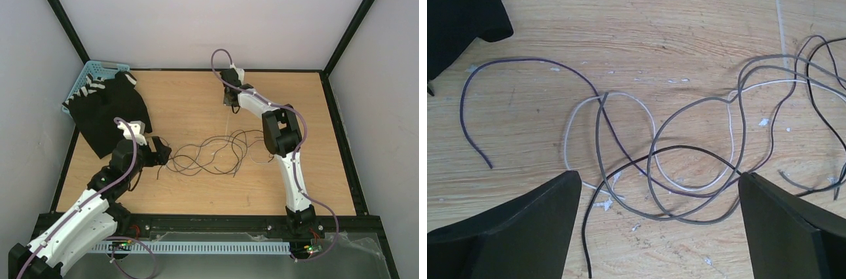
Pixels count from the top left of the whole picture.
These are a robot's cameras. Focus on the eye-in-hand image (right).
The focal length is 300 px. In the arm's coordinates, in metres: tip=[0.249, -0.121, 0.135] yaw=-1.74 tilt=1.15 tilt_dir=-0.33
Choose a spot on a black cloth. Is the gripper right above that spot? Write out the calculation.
Black cloth: pixel (448, 5)
Going straight down, the gripper lands at: (602, 199)
Offset right in the picture ≈ -0.130 m
Offset up in the picture ≈ 0.142 m
Picture right, in the arm's axes = (cos(yaw), sin(yaw)) = (cos(-1.74), sin(-1.74)) = (-0.168, -0.986)
Picture up, in the arm's axes = (-sin(yaw), cos(yaw)) = (0.986, -0.168)
Move = offset right × picture right + offset up × picture up = -0.130 × (-0.168, -0.986) + 0.142 × (0.986, -0.168) = (0.162, 0.104) m
New position = tip + move = (0.249, -0.121) + (0.162, 0.104) = (0.411, -0.017) m
Distance to move = √(0.162² + 0.104²) = 0.193 m
Lined up (within 0.02 m)? 0.193 ≥ 0.02, so no
